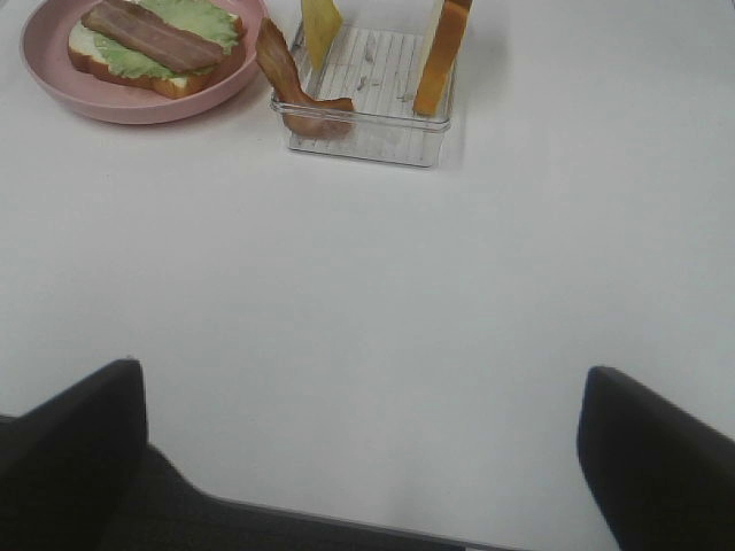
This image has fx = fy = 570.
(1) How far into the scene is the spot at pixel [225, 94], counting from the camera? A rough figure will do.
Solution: 46 centimeters
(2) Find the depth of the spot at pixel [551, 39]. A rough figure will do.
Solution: 54 centimeters
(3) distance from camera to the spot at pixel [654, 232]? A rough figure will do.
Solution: 42 centimeters
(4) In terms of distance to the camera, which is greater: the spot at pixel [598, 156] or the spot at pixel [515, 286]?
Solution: the spot at pixel [598, 156]
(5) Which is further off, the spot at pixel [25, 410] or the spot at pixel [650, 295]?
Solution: the spot at pixel [650, 295]
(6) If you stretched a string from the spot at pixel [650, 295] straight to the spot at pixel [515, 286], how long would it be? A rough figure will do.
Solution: 9 centimeters
